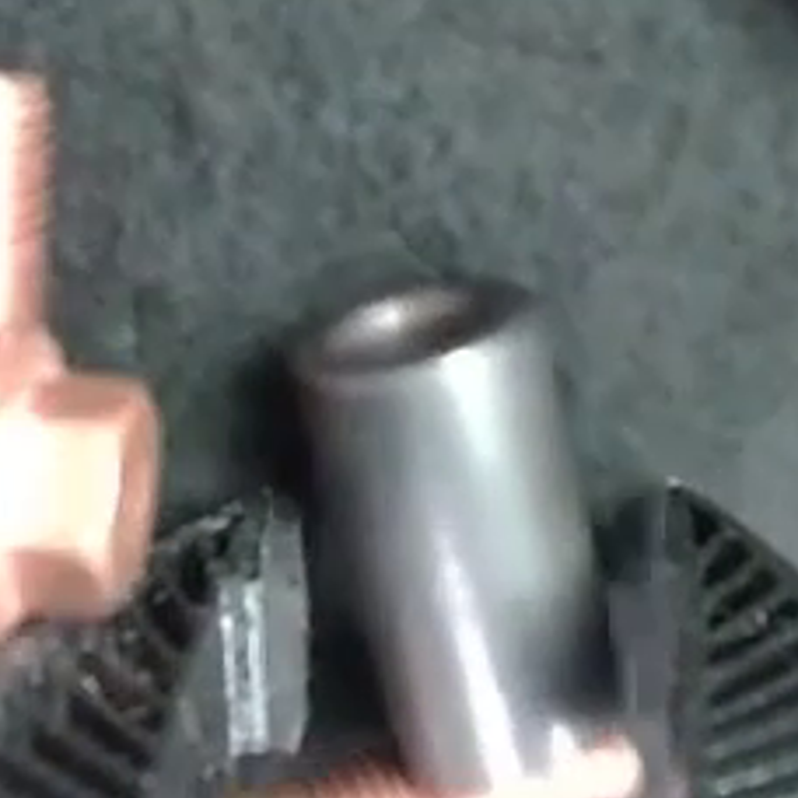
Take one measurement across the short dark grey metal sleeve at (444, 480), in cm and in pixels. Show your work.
Actual span ≈ 3.7 cm
Edge pixels: (404, 288), (508, 781)
Span in pixels = √((508 − 404)² + (781 − 288)²) = 504 px
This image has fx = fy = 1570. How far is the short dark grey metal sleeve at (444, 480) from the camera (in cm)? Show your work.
Distance from the camera = focal length × actual span ÷ span in pixels = 1570 × 3.7 ÷ 504 = 11.5 cm
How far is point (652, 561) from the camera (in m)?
0.122
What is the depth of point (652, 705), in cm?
11.4
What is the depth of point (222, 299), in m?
0.120
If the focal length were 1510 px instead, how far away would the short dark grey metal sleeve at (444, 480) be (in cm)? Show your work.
Distance from the camera = focal length × actual span ÷ span in pixels = 1510 × 3.7 ÷ 504 = 11.1 cm
